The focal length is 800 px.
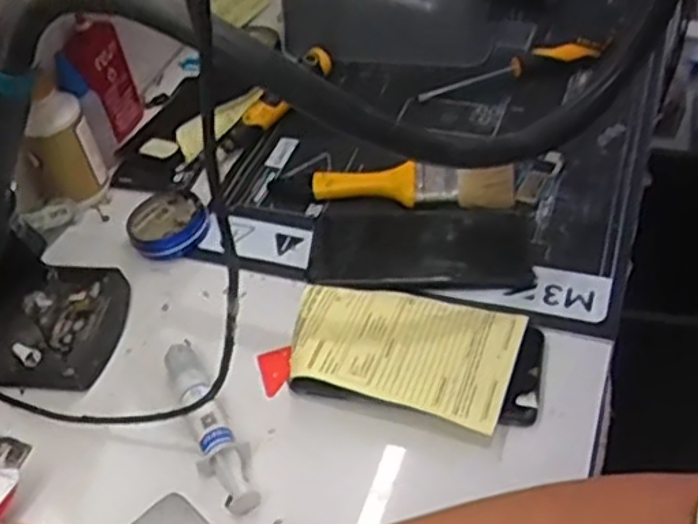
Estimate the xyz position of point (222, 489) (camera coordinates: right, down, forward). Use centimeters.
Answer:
(-7.6, 13.8, 48.9)

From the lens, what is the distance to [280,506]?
481mm

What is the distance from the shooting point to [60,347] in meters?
0.572

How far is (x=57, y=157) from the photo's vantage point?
2.163 feet

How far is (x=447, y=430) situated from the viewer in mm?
493

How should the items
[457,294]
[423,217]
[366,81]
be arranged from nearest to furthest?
[457,294] < [423,217] < [366,81]

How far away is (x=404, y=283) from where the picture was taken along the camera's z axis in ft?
1.886

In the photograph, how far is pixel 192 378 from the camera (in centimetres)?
53.1

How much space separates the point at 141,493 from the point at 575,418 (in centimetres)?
27.6

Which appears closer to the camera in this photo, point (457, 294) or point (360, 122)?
point (360, 122)

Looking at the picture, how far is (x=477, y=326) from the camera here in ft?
1.765

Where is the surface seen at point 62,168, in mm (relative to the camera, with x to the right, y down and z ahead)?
(-235, -77, 664)

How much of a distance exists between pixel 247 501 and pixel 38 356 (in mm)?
197

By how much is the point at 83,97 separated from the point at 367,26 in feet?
0.941

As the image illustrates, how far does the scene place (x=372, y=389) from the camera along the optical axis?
0.501m

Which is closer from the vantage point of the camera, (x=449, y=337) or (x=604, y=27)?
(x=449, y=337)

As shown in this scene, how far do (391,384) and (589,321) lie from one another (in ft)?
0.483

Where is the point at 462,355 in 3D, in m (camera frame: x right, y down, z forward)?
(0.073, 0.060, 0.514)

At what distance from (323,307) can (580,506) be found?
0.738ft

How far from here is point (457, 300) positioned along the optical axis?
1.861ft

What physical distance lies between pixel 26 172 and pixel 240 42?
38.4 cm

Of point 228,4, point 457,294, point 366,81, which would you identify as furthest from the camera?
point 228,4
